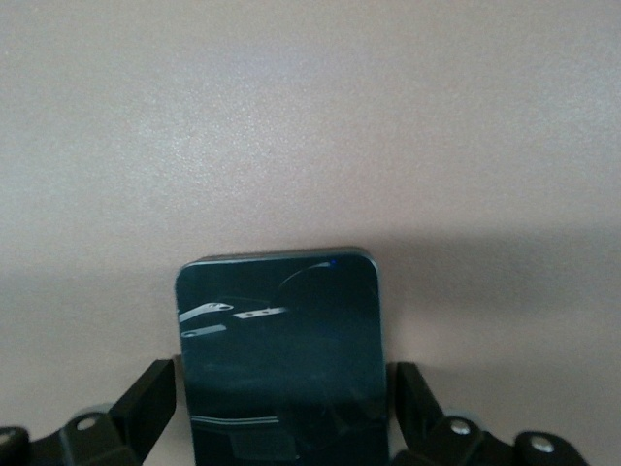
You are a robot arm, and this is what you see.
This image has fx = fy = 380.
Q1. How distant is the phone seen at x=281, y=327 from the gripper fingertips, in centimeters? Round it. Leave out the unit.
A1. 4

